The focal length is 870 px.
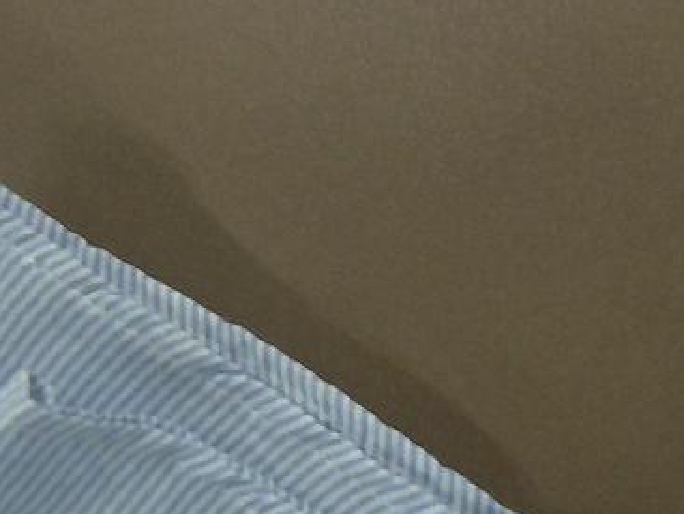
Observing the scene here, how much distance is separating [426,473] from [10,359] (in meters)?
0.083

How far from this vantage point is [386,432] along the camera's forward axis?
0.511 ft

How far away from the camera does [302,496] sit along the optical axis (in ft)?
0.517

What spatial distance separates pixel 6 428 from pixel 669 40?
0.137 meters

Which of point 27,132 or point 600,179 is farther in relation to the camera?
point 27,132

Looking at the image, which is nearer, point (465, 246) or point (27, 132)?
point (465, 246)

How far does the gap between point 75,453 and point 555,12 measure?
12.0cm

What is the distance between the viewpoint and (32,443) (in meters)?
0.153

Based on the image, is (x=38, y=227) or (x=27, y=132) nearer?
(x=38, y=227)

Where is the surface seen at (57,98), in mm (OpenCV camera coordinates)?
(-62, -34, 186)

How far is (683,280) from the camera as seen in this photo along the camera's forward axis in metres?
0.155

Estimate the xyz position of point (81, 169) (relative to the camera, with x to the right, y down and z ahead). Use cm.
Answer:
(-5.6, -1.9, 18.4)

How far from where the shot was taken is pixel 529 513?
15.8cm

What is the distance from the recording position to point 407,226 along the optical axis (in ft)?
0.548

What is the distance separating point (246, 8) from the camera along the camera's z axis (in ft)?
0.582

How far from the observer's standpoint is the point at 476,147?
0.165m

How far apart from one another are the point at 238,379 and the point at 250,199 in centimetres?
3.7

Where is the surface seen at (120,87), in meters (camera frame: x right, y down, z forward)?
(-0.047, -0.036, 0.183)

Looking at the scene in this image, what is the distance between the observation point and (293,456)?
159mm

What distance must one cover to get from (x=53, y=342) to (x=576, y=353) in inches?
3.87

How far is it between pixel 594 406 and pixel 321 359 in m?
0.051
